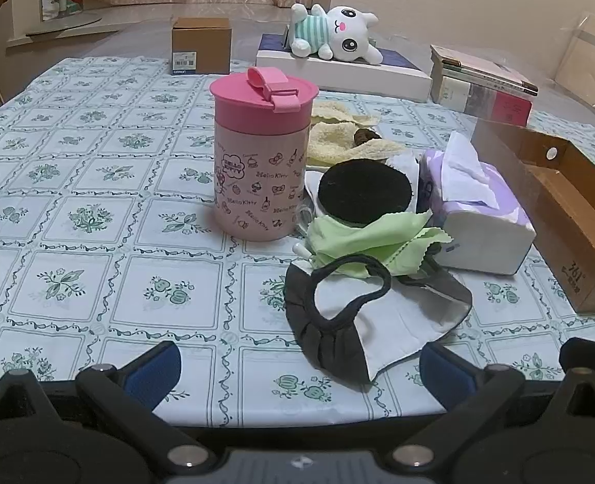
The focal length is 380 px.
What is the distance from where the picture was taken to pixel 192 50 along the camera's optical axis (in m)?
0.684

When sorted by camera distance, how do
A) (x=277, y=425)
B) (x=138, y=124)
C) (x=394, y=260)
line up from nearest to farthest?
1. (x=277, y=425)
2. (x=394, y=260)
3. (x=138, y=124)

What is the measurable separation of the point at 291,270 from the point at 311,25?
0.563 meters

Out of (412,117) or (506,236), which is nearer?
(506,236)

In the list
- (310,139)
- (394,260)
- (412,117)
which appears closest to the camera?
(394,260)

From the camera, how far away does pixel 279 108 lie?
0.268 m

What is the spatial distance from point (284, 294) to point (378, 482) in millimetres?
255

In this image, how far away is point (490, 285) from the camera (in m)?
0.334

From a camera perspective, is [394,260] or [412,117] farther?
[412,117]

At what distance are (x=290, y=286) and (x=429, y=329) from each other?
113 millimetres

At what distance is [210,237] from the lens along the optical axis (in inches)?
13.72

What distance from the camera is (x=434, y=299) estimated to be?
0.968ft

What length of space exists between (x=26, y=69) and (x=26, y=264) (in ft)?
5.335

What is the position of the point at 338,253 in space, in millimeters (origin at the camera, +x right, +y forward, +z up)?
(32, 302, -9)

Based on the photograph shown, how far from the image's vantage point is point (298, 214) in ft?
1.187

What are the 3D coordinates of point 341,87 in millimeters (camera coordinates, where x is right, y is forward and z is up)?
(85, 702, 300)

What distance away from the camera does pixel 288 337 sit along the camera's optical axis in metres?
0.275

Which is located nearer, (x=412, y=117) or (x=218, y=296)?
(x=218, y=296)

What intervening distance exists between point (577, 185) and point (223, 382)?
63.3cm

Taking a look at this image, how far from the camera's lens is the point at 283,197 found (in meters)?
0.335

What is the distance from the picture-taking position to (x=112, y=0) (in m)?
1.785

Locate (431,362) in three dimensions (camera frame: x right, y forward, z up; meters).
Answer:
(0.047, 0.125, -0.042)

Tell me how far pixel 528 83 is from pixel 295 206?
27.13 inches
